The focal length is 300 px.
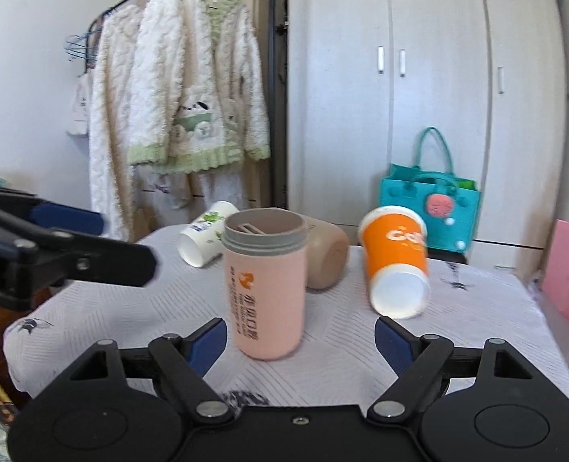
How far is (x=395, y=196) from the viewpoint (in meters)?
0.796

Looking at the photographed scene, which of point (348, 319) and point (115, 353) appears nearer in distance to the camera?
point (115, 353)

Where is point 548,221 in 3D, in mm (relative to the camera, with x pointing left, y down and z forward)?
(-1011, -65, 820)

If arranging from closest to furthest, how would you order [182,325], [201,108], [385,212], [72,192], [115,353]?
1. [115,353]
2. [182,325]
3. [385,212]
4. [201,108]
5. [72,192]

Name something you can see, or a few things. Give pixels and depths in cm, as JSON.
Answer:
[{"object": "white printed cup", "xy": [206, 238], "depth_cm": 37.3}, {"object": "tan cup", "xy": [326, 258], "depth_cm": 30.9}, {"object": "orange cup", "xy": [397, 264], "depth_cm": 27.1}]

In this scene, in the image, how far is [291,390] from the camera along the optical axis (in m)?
0.202

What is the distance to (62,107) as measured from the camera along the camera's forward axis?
1023 mm

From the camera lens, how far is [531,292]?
0.826 meters

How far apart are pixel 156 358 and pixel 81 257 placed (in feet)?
0.163

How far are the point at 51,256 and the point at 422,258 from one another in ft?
1.013

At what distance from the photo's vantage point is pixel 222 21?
2.491ft

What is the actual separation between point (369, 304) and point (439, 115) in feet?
2.708

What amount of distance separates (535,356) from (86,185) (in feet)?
5.367

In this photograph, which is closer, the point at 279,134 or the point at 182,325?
the point at 182,325

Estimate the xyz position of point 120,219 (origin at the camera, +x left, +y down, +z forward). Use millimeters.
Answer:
(540, -47, 885)

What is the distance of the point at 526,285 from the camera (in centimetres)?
86.4

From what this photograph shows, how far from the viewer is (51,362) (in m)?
0.199

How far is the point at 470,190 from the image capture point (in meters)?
0.705
